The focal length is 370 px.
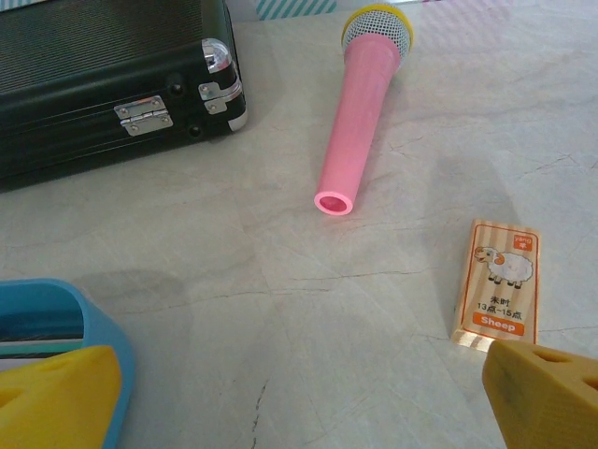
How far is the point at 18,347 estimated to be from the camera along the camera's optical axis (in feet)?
0.52

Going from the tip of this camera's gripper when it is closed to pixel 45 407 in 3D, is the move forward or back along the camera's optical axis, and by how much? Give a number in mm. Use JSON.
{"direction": "back", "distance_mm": 24}

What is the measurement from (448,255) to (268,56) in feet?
0.85

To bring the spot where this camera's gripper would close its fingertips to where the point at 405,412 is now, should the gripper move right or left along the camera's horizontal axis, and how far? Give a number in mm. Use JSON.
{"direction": "right", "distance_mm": 42}

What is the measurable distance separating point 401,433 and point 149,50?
0.827 ft

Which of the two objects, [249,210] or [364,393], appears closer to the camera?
[364,393]

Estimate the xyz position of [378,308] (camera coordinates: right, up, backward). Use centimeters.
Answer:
(3.9, -3.9, -17.2)

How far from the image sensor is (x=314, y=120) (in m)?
0.27

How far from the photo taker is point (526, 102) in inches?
9.73

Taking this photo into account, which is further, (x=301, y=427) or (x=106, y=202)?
(x=106, y=202)

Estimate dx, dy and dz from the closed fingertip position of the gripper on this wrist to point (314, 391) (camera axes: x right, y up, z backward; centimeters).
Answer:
(0.7, -3.4, -6.0)

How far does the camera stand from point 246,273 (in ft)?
0.64

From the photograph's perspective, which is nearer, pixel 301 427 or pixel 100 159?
pixel 301 427

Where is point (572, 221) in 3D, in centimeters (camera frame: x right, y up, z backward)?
(14.1, 0.2, -18.5)

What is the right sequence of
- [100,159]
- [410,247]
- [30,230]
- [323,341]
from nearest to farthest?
[323,341] < [410,247] < [30,230] < [100,159]

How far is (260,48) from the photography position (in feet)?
1.18

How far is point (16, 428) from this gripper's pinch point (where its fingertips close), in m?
0.06

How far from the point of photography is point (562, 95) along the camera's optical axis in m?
0.25

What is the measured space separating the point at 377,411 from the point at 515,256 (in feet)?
0.29

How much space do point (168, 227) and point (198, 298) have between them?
0.06 m

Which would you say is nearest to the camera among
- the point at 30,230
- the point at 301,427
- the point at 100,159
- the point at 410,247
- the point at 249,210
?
the point at 301,427

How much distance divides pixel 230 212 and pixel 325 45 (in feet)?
0.69

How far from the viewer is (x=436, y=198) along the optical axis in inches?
8.16

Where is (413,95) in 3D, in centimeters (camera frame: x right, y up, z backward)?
(8.8, 9.6, -27.2)

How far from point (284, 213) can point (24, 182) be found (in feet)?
0.67

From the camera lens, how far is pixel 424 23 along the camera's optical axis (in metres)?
0.34

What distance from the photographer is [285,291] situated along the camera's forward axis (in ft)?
0.61
